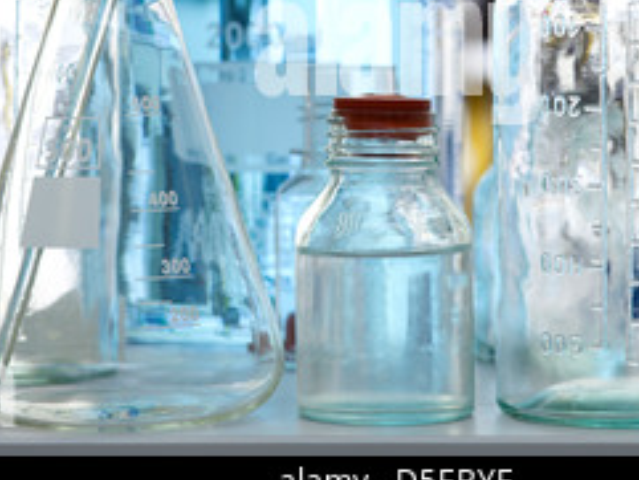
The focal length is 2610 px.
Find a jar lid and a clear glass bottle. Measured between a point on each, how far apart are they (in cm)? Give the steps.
Jar lid: pixel (383, 112), depth ≈ 78.2 cm
Clear glass bottle: pixel (621, 157), depth ≈ 78.5 cm
Offset in the image plane ≈ 7.3 cm
Depth offset = 78.5 − 78.2 = 0.3 cm
Total distance = √(offset in the image plane² + depth offset²) = √(7.3² + 0.3²) = 7.3 cm
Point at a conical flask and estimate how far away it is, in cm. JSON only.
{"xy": [112, 200], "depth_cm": 78.9}
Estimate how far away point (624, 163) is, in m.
0.785
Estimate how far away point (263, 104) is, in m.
0.894
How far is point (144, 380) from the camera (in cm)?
79.1
